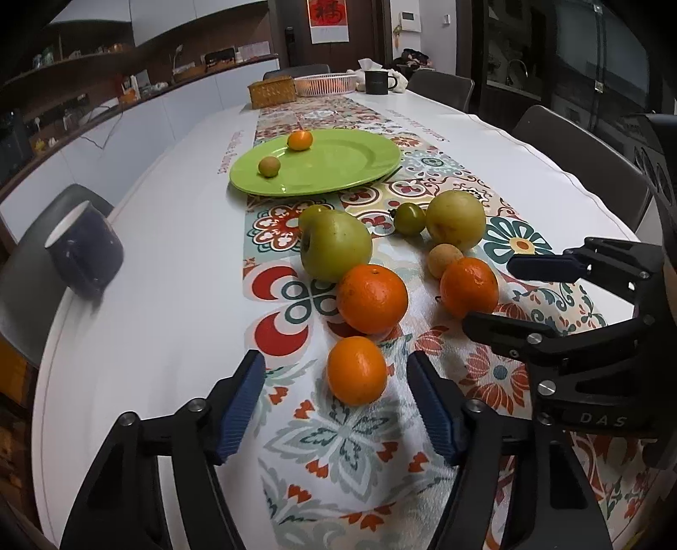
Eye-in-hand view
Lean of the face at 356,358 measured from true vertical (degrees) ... 86
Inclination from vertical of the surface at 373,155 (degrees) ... 68
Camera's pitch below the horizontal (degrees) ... 48
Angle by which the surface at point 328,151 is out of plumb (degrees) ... 87
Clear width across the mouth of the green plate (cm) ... 19
